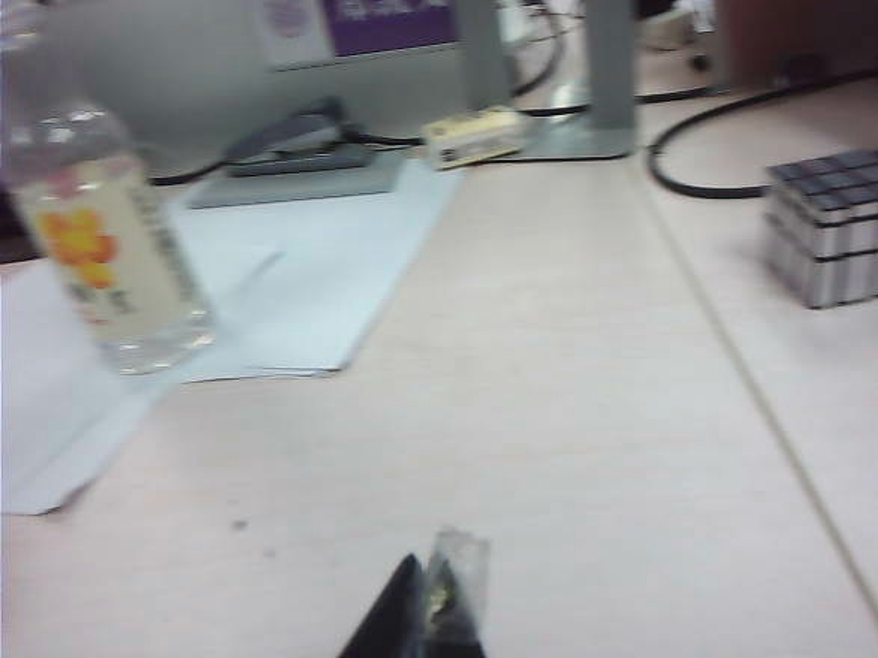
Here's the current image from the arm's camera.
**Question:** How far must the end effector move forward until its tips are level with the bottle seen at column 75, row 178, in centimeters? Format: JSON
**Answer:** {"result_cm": 24.5}

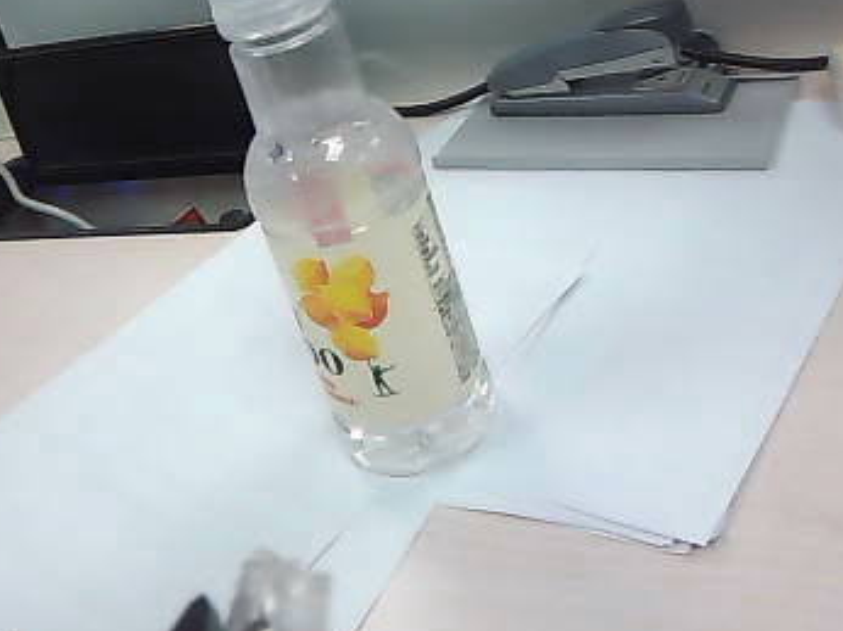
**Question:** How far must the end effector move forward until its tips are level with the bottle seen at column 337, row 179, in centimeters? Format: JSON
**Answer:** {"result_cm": 25.6}

